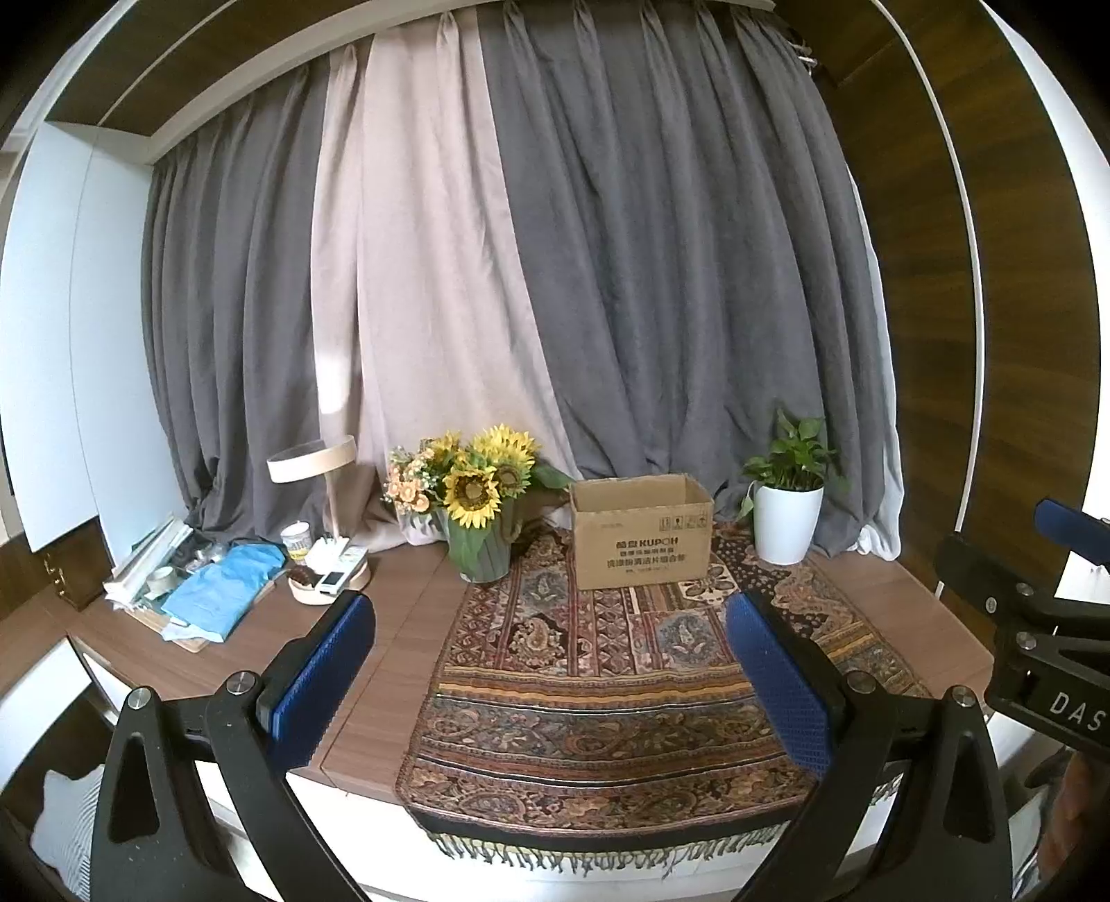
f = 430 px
Prompt: To move the white potted plant farther from the frame's centre, would a right or left pan of the camera help? Answer in JSON.
Response: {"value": "left"}

Prompt: Of two statements, 'the white potted plant is left of the centre' and 'the white potted plant is right of the centre', which is true, the first or the second? Answer in JSON.
Response: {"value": "the second"}

Prompt: If a marble started at the blue cloth at (223, 590) and rolled straight toward the right edge of the photo, would it cross the photo's centre line? Answer in JSON.
Response: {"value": "yes"}

